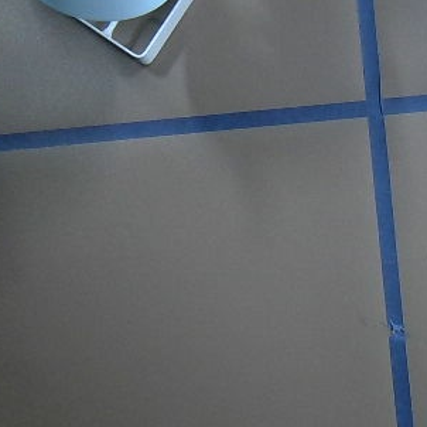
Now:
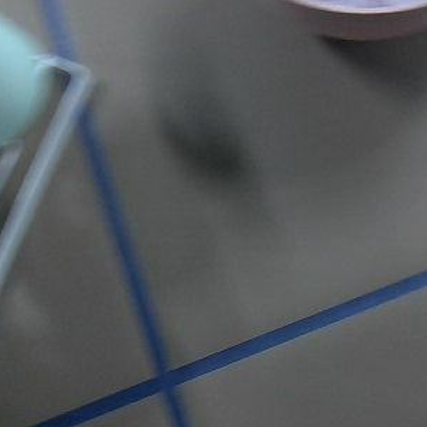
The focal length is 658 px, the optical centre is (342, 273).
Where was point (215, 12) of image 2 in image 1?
out of view
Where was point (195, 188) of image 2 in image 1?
out of view
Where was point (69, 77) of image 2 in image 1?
out of view
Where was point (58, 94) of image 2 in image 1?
out of view
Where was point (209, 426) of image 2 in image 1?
[408, 165]
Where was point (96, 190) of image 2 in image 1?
out of view
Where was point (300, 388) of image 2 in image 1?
out of view
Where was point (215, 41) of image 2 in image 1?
out of view
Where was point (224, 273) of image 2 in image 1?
out of view
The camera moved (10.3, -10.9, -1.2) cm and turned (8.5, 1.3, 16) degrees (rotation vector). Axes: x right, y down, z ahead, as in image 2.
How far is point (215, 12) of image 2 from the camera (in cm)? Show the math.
In image 1: out of view, so can't triangulate
Estimated depth ≈ 45.3 cm
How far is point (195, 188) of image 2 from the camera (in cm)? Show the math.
In image 1: out of view, so can't triangulate
Estimated depth ≈ 43.6 cm
